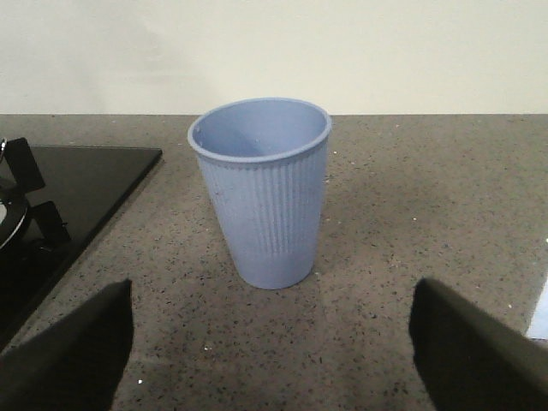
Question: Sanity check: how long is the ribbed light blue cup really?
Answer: Around 11.6 cm

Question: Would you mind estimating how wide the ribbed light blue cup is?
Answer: Around 6.7 cm

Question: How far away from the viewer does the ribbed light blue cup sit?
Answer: Around 27.4 cm

